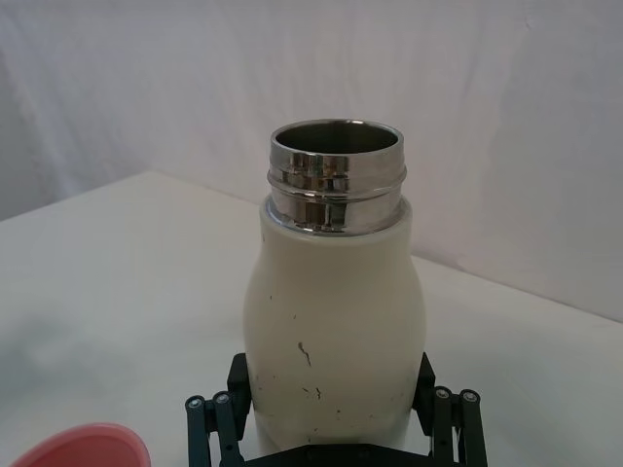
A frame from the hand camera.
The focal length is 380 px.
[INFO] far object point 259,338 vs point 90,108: point 90,108
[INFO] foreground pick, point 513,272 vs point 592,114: point 592,114
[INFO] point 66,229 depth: 535 millimetres
